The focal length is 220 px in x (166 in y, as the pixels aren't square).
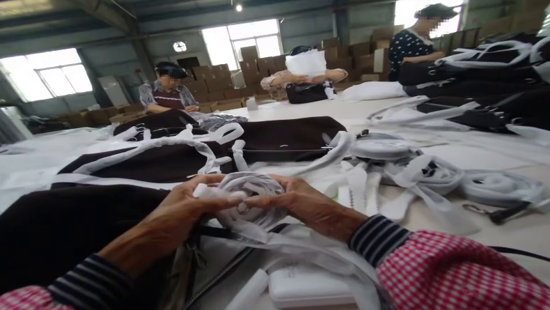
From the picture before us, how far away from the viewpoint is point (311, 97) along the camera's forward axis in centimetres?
142.0

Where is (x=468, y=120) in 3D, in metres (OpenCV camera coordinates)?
(0.536, -0.134, 0.654)

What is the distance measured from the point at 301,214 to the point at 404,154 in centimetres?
27.4

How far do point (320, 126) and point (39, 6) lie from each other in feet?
23.604

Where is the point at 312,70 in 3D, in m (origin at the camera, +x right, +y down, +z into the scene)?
(0.243, -0.739, 1.392)

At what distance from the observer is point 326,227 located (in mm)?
286

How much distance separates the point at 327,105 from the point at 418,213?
1055 mm

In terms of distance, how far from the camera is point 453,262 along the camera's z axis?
229 mm

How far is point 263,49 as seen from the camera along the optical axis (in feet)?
16.249

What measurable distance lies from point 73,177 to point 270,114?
109.4cm

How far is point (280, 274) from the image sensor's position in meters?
0.269

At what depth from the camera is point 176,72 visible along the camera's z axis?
58.06 inches

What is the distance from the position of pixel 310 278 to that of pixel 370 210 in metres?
0.166

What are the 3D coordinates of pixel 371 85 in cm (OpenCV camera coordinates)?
(57.1, -55.6, 131.8)

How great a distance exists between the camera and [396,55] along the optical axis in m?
1.654

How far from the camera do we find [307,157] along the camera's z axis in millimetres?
535

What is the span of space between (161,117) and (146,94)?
73.4 cm

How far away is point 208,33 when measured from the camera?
4.930 m
